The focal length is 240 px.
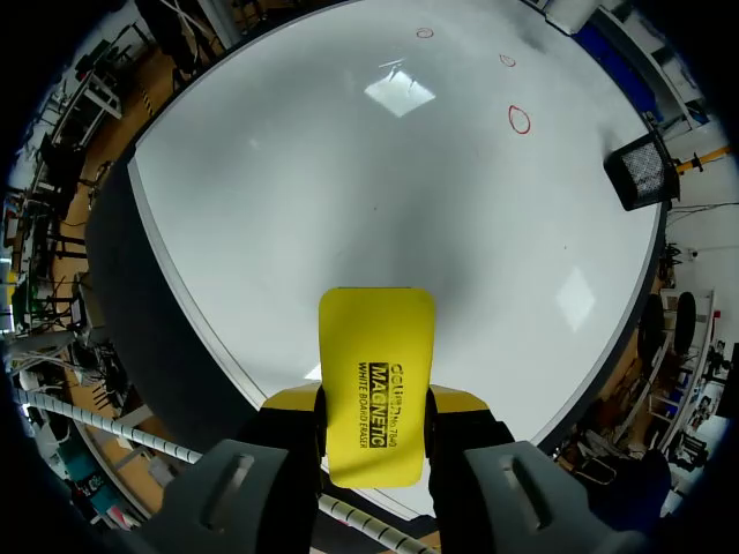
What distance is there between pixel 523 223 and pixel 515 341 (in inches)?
3.85

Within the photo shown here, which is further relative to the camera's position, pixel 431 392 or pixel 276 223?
pixel 276 223

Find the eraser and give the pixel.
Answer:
(377, 346)

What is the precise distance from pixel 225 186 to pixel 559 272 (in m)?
0.300

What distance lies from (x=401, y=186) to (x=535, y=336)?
0.166 metres

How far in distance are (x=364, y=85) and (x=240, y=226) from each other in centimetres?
16.6

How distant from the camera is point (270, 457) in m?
0.055

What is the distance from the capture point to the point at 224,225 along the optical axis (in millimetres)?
165

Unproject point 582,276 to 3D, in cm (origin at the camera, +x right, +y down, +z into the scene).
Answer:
(20.3, -0.6, 17.5)

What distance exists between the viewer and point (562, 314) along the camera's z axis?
0.570 feet

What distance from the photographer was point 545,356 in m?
0.173

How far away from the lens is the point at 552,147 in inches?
6.88

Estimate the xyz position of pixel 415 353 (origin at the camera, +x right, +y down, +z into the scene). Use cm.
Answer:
(1.6, 3.0, 9.8)

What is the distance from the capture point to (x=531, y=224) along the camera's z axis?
173mm

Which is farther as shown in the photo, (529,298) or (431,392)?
(529,298)

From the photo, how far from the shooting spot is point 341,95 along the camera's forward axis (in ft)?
0.553

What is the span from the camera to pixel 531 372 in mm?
173
